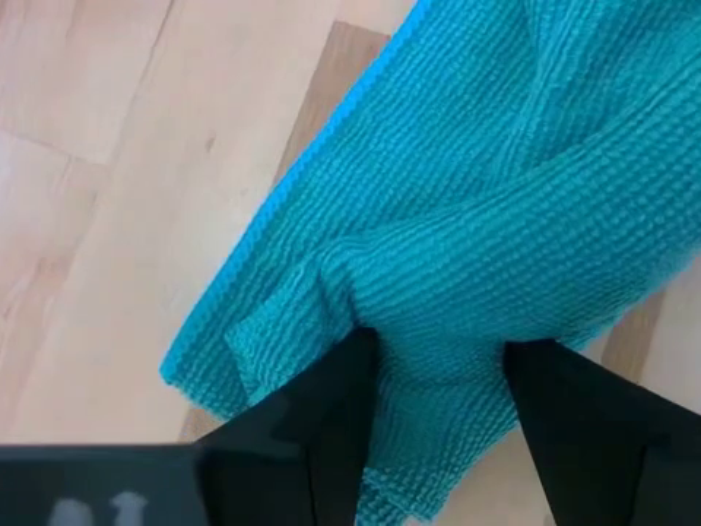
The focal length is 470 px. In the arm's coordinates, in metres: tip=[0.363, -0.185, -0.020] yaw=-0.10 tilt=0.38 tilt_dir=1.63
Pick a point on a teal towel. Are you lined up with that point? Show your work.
Teal towel: pixel (428, 313)
Going straight down, the gripper lands at: (439, 350)
Error right in the image ≈ -0.002 m
Error up in the image ≈ 0.010 m
Image right, in the arm's axes = (cos(yaw), sin(yaw)) = (cos(-0.10), sin(-0.10)) = (0.995, -0.100)
Image up, in the arm's axes = (-sin(yaw), cos(yaw)) = (0.100, 0.995)
Move = error right * image right + error up * image up = -0.002 * (0.995, -0.100) + 0.010 * (0.100, 0.995) = (-0.001, 0.010) m
New position = tip + move = (0.363, -0.185) + (-0.001, 0.010) = (0.362, -0.175) m
Distance to move = sqrt((-0.001)^2 + 0.010^2) = 0.010 m
Lined up (within 0.02 m)? 0.010 < 0.02, so yes
